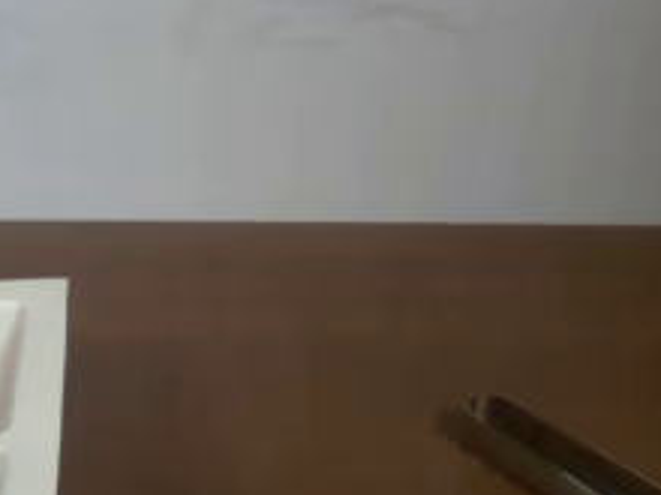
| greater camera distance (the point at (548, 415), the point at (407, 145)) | the point at (407, 145) |
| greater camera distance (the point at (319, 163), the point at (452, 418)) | the point at (319, 163) |
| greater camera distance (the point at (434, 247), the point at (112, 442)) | the point at (434, 247) |
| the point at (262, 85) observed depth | 60.3 cm |
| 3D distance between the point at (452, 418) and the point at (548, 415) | 4.5 cm |
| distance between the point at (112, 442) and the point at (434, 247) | 28.0 cm |
